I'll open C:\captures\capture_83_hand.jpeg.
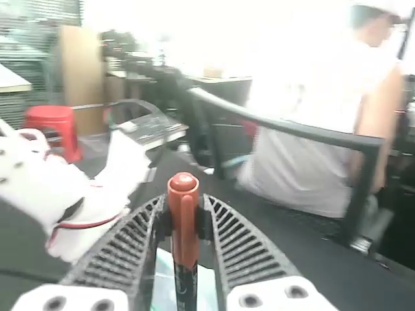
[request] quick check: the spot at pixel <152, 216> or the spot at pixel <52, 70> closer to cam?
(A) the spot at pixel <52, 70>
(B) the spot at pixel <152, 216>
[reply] B
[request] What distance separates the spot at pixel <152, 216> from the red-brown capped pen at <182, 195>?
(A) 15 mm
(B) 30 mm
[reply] A
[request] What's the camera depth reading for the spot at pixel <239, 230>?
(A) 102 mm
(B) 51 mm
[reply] A
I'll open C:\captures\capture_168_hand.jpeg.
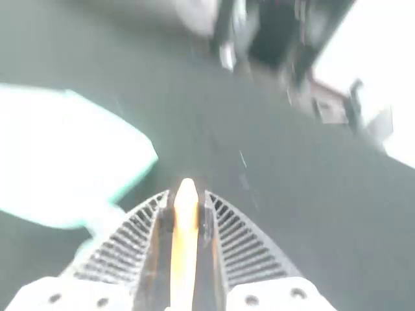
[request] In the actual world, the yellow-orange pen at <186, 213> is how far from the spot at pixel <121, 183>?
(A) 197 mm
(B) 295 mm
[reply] A
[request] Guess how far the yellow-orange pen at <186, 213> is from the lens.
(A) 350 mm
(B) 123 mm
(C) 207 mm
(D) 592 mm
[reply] B
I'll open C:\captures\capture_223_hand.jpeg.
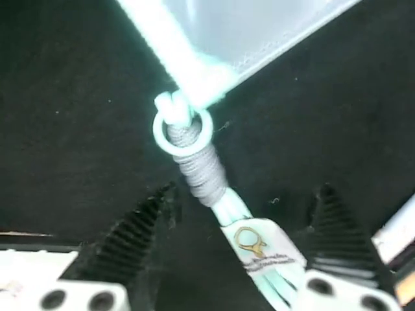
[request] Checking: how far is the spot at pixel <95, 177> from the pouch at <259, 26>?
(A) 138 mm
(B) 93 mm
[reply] B
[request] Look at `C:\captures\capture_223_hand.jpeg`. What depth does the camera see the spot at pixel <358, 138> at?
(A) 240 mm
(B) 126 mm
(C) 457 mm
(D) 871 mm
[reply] B
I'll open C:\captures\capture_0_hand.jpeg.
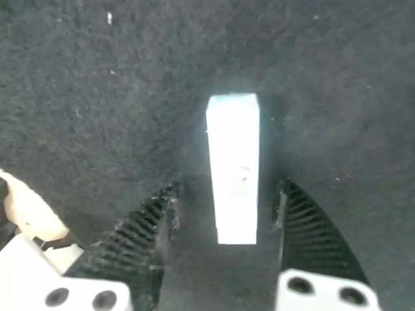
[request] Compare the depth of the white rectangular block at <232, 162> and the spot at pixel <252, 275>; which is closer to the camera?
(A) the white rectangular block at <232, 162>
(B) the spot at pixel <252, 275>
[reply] A
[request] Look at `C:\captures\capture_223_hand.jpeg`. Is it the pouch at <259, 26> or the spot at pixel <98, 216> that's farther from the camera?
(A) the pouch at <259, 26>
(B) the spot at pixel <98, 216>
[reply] B
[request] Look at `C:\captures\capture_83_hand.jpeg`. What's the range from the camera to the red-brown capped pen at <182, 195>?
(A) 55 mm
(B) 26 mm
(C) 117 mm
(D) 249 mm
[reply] C
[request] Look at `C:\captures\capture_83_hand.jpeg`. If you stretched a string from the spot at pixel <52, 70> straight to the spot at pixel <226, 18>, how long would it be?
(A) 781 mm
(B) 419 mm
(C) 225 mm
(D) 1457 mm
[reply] D
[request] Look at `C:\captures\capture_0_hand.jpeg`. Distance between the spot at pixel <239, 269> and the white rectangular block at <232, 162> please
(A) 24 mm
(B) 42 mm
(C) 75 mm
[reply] C
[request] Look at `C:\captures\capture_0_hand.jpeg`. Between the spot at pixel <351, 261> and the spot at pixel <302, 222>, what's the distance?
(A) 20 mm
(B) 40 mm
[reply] A
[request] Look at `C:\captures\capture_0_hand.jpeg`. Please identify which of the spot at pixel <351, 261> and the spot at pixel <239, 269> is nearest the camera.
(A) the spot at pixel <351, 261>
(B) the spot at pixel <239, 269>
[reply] A
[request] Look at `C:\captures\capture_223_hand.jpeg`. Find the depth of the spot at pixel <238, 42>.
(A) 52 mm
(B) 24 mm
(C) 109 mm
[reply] C
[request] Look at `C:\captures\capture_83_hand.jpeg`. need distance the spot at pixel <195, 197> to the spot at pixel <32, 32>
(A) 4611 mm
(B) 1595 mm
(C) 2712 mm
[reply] C
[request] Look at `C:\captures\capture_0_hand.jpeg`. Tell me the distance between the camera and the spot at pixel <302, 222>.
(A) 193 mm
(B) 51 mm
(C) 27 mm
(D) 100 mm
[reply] D
